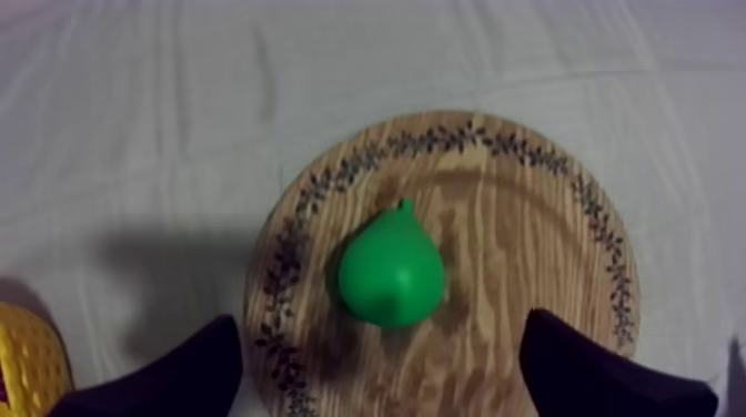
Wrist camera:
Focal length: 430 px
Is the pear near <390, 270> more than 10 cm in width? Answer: no
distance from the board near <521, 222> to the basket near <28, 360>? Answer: I get 38.7 cm.
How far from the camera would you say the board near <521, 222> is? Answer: Its depth is about 34.6 cm.
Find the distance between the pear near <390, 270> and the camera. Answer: Somewhere near 29.0 cm.
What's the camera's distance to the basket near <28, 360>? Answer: 19.8 cm.
